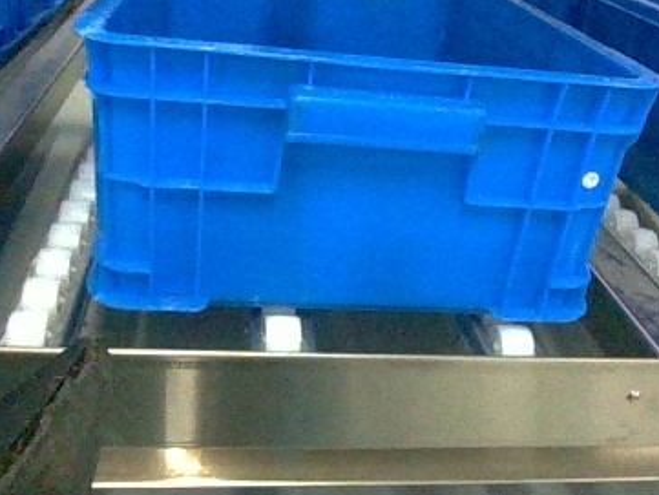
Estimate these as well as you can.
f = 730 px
Is the surface at column 382, row 84 or the surface at column 617, row 349 the nearer one?
[A] the surface at column 617, row 349
[B] the surface at column 382, row 84
[B]
What's the distance from my viewpoint to the surface at column 216, row 174?
[A] 833 millimeters
[B] 279 millimeters
[C] 402 millimeters
[D] 578 millimeters
[C]
What is the depth value of the surface at column 157, row 83?
[A] 164 millimeters
[B] 246 millimeters
[C] 369 millimeters
[C]
What's the camera's distance to the surface at column 512, row 461?
[A] 460 millimeters
[B] 891 millimeters
[C] 1728 millimeters
[D] 3351 millimeters
[A]
So is the surface at column 464, row 209 further from the camera than 900 millimeters, would you say?
[A] Yes
[B] No
[B]
Compute the depth of the surface at column 307, row 331 in camera coordinates.
[A] 464 millimeters
[B] 100 millimeters
[C] 215 millimeters
[A]
Measure how far the surface at column 216, row 174 and the surface at column 157, row 83 are from each other.
[A] 60 millimeters
[B] 92 millimeters
[A]
